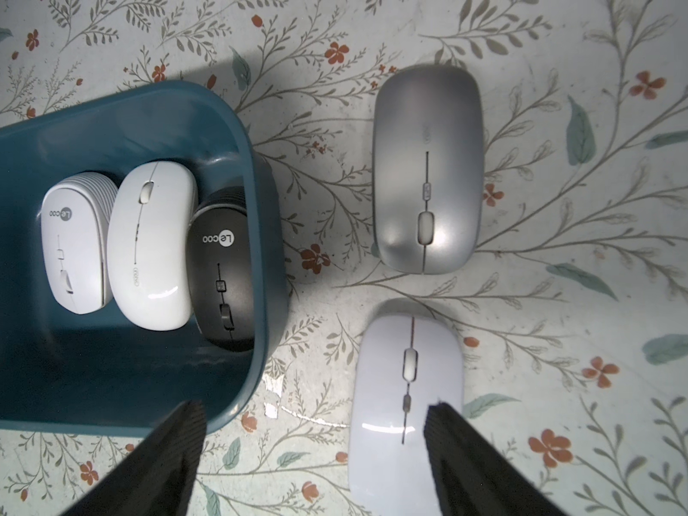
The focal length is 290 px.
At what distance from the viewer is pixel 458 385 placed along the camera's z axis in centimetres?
15.8

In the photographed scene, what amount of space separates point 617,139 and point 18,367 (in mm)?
408

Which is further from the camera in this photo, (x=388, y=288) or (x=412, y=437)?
(x=388, y=288)

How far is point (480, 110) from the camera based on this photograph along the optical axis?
0.157 metres

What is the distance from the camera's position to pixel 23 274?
20.6 centimetres

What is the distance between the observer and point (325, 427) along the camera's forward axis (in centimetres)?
19.0

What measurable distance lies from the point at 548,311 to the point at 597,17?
147 millimetres

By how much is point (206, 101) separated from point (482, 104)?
0.498 feet

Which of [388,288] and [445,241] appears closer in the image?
[445,241]

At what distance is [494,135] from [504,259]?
6.6cm

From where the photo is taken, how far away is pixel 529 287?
6.74 inches

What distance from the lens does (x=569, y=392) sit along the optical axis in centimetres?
16.9

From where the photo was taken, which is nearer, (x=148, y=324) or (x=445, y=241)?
(x=445, y=241)

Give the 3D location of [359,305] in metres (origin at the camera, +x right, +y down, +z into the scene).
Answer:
(0.008, 0.028, 0.186)

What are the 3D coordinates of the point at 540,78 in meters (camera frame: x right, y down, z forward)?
(0.107, -0.092, 0.169)

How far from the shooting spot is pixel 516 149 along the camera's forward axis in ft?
0.564

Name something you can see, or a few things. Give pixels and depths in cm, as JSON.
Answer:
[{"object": "white mouse", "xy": [406, 402], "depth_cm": 15.8}, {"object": "silver mouse", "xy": [425, 170], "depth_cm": 15.5}]

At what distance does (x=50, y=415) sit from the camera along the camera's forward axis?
0.511 ft
